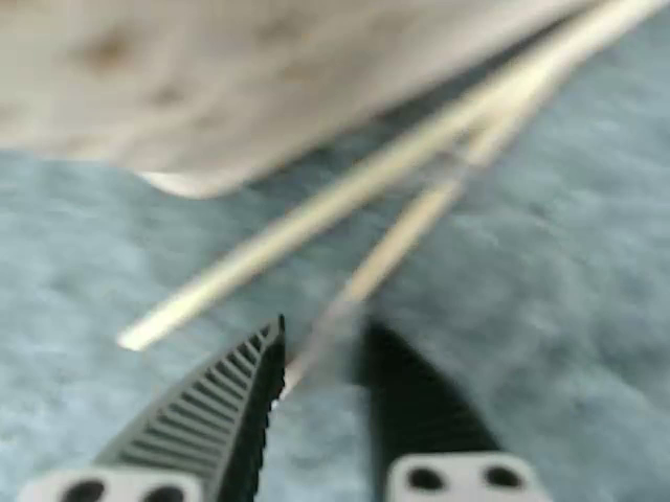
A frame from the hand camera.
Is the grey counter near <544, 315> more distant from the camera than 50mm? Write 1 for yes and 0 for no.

1

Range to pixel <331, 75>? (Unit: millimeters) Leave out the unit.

96

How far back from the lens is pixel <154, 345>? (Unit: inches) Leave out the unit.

4.8

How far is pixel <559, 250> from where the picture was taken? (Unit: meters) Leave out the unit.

0.106

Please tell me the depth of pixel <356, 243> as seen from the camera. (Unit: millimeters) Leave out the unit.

110

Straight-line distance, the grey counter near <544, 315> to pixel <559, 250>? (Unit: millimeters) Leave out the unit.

16

